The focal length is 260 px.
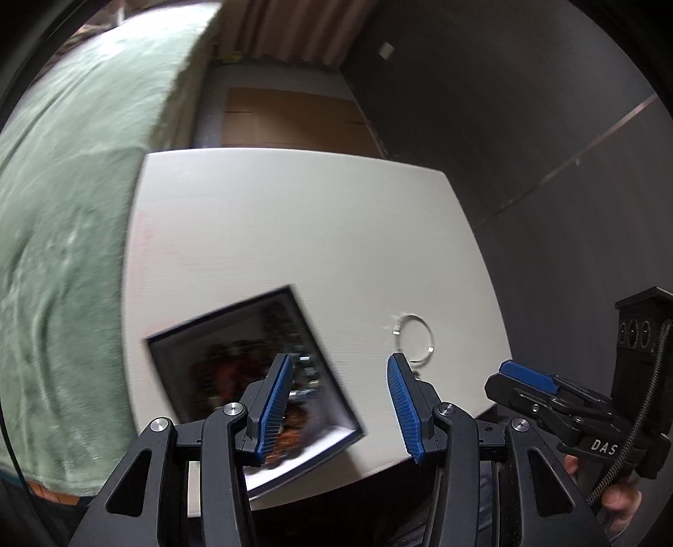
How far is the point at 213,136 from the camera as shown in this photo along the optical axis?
75.9cm

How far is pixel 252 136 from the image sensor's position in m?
0.821

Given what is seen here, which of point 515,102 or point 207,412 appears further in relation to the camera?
point 515,102

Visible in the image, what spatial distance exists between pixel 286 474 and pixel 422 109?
44.01 inches

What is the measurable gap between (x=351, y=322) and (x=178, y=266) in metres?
0.164

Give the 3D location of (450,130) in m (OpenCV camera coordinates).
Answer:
(0.384, -0.558, 0.706)

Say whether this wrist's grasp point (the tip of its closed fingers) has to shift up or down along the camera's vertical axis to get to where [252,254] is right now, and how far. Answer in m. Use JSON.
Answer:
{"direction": "up", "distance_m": 0.069}

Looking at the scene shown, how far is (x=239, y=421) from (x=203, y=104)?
4.076ft

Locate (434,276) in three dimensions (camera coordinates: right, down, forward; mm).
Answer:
(115, -20, 298)

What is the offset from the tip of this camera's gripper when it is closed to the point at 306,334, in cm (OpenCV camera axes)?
(-2.1, -0.7, 3.9)

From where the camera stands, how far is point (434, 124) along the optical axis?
2.494ft

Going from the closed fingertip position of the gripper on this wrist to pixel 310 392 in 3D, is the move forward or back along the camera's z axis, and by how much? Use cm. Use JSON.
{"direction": "forward", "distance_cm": 3.8}

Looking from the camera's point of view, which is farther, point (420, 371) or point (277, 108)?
point (277, 108)

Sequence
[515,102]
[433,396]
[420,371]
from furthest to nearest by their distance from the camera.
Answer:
[515,102] > [420,371] > [433,396]

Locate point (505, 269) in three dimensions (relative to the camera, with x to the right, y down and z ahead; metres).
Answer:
(0.473, -0.064, 0.627)

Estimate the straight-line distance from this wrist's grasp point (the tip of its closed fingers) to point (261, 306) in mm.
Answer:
66

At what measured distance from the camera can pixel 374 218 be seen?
292 millimetres

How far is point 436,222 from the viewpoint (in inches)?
13.07

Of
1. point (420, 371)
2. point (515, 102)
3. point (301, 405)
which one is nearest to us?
point (301, 405)

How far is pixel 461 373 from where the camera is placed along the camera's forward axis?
0.880 ft

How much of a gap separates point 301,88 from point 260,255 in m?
1.316

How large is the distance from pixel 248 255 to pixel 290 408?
0.136 meters

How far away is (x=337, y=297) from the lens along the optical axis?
0.796 feet

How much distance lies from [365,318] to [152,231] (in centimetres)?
22.1

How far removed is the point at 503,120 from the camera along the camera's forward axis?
51.9 centimetres

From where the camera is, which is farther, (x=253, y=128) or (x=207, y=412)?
(x=253, y=128)

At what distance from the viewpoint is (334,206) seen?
0.276 metres
